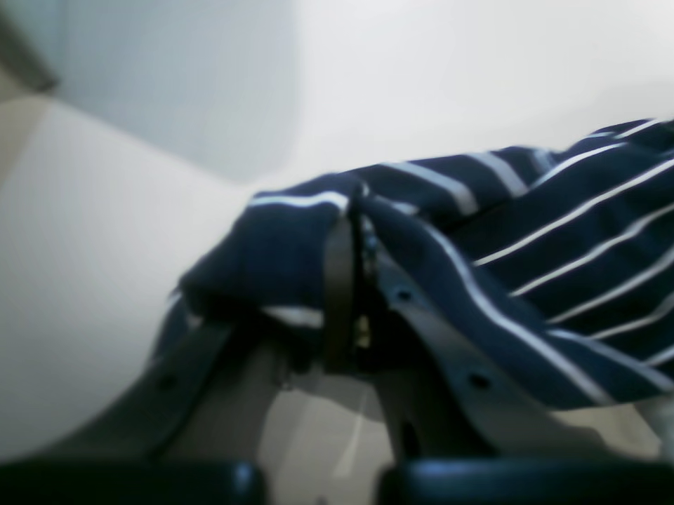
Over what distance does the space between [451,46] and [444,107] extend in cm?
5.0

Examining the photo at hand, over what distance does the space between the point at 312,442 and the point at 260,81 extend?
9.79 inches

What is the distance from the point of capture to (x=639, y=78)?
0.292m

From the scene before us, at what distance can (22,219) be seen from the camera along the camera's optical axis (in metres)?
0.249

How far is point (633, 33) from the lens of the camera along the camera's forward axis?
299mm

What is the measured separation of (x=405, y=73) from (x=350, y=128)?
60 millimetres

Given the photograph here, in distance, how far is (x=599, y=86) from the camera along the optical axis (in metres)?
0.289

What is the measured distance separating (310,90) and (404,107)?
0.068m

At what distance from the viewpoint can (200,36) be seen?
27.9 centimetres

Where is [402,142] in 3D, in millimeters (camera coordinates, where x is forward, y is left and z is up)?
(273, -46, 78)

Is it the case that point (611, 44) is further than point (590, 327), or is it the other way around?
point (611, 44)

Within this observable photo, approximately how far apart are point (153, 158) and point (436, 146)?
0.198 meters

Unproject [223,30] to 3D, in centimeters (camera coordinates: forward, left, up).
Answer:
(28.0, 8.4, 16.4)

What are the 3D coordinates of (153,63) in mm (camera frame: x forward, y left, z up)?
(273, 133, 137)

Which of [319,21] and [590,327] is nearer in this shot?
[590,327]

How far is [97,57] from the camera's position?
0.270 metres

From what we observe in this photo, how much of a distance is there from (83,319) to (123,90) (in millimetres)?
162

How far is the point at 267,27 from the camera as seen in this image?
0.922 feet

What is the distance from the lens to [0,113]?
258 millimetres

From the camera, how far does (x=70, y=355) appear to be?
0.239 meters
